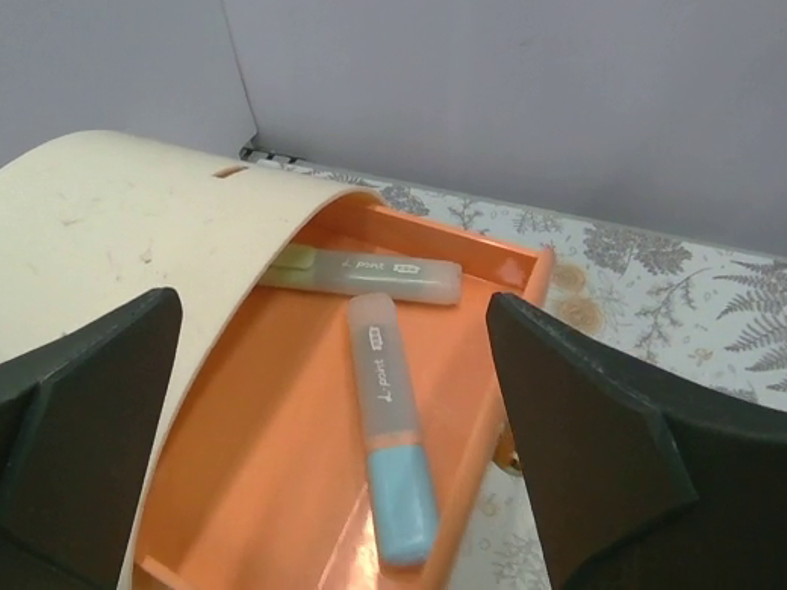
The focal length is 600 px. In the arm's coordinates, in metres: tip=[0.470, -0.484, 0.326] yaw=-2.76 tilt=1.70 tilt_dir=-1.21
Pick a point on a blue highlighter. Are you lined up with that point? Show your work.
Blue highlighter: at (398, 469)
Spot straight below the gripper: (368, 493)
Offset right in the picture ≈ 0.012 m
Offset up in the picture ≈ 0.006 m
Picture right, in the arm's axes = (cos(yaw), sin(yaw)) = (cos(-2.76), sin(-2.76)) = (-0.928, -0.372)
Picture up, in the arm's axes = (-sin(yaw), cos(yaw)) = (0.372, -0.928)
Move = offset right × picture right + offset up × picture up = 0.012 × (-0.928, -0.372) + 0.006 × (0.372, -0.928) = (-0.009, -0.010) m
Target = tip + move = (0.470, -0.484) + (-0.009, -0.010) = (0.461, -0.494) m
Length of the move = √((-0.009)² + (-0.010)²) = 0.013 m
Lined up (within 0.02 m)? 0.013 < 0.02, so yes
